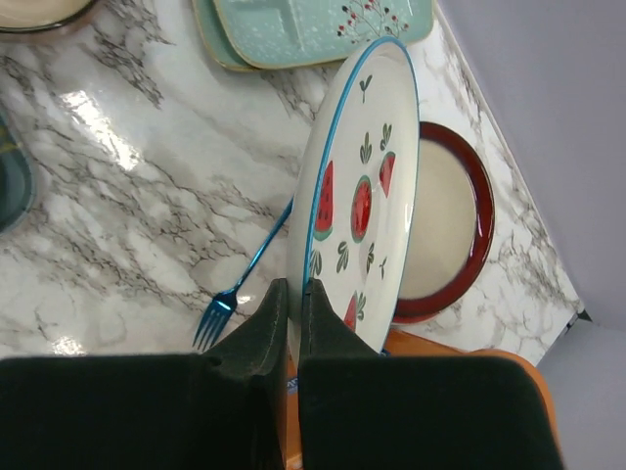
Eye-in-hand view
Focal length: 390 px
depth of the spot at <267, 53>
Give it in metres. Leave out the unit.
0.341
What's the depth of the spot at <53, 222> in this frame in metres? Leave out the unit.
0.303
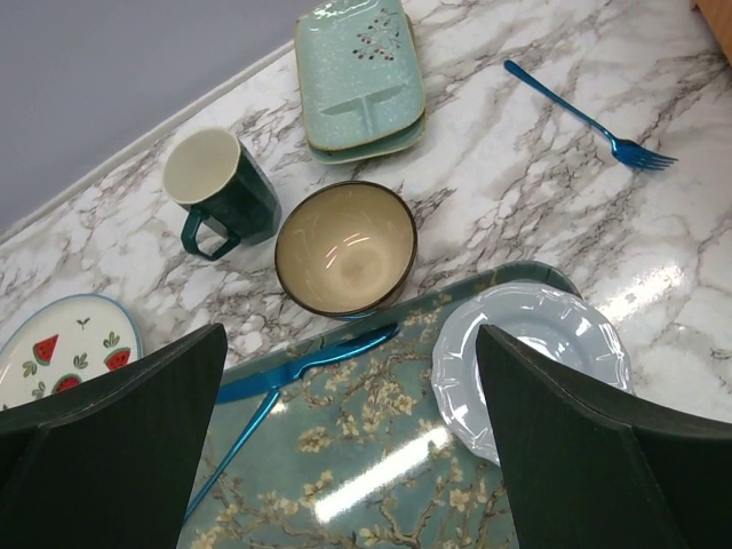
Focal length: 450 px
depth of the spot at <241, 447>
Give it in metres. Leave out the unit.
0.407
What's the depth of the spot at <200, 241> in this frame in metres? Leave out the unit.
0.518
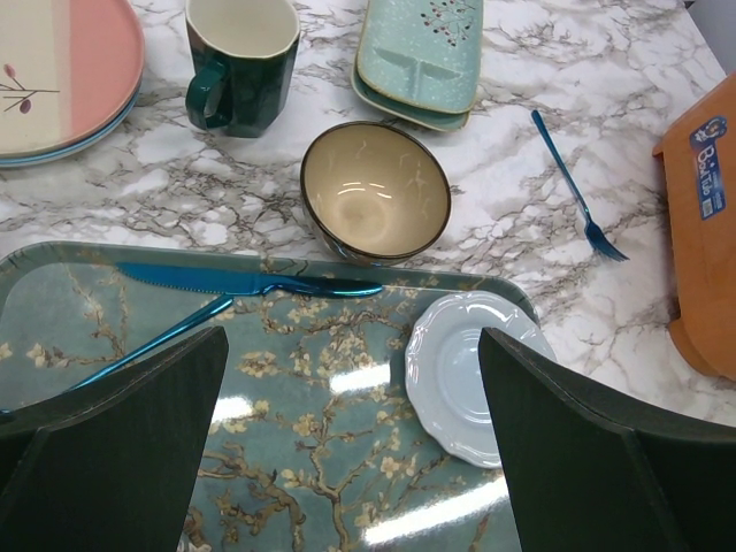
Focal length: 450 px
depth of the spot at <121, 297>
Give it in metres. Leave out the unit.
0.341
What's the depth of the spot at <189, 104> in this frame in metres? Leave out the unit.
0.326
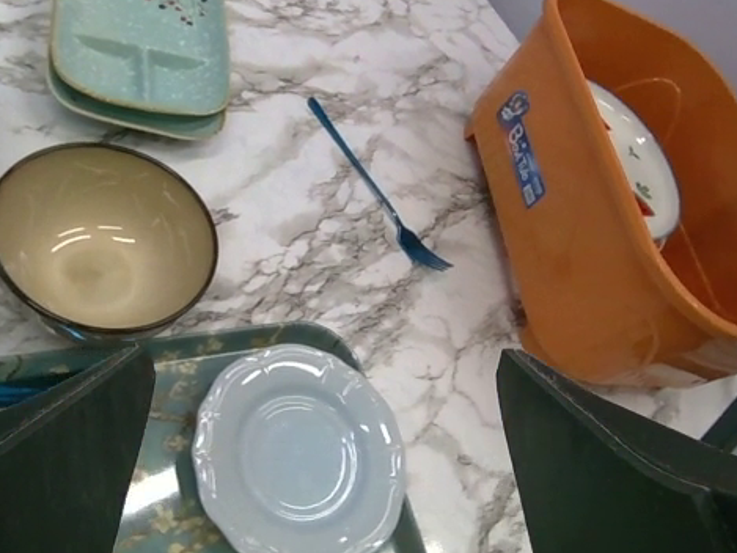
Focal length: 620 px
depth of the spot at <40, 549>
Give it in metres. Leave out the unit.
0.095
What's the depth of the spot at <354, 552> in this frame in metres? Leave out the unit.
0.374
